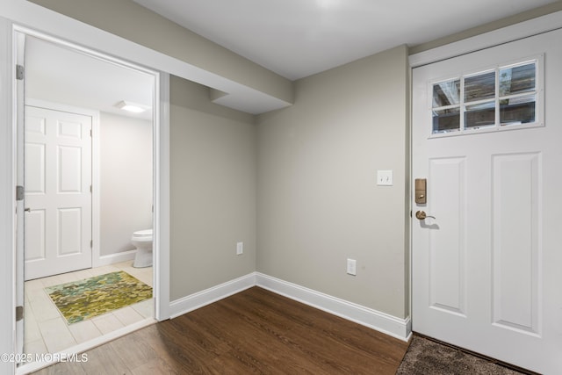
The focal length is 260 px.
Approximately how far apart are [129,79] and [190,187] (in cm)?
141

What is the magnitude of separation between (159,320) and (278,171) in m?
1.79

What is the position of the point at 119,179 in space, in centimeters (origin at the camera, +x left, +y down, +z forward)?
(253, -12, 406)

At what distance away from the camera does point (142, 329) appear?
2.09 metres

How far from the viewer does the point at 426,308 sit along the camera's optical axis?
202 cm

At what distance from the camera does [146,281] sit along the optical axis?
3225 millimetres

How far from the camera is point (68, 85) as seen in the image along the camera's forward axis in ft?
9.53

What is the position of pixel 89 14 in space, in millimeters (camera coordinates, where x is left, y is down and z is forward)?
(1037, -935, 1396)

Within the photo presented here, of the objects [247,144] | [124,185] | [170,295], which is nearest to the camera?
[170,295]

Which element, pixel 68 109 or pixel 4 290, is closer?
pixel 4 290

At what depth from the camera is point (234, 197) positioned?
2.89m

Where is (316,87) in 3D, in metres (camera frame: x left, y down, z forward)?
(-0.35, -0.98, 2.52)

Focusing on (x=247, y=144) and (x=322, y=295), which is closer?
(x=322, y=295)

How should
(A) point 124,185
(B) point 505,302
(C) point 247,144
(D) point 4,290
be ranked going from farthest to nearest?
(A) point 124,185, (C) point 247,144, (B) point 505,302, (D) point 4,290

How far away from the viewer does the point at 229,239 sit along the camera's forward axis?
2.82 m

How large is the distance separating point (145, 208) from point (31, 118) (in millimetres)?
1854

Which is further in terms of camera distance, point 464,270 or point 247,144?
point 247,144

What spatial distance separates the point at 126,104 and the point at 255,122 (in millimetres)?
1855

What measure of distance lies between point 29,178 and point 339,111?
387 centimetres

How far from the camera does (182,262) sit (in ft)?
7.86

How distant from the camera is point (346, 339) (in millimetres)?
1981

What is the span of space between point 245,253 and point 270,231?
395 millimetres

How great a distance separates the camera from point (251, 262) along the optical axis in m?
3.05
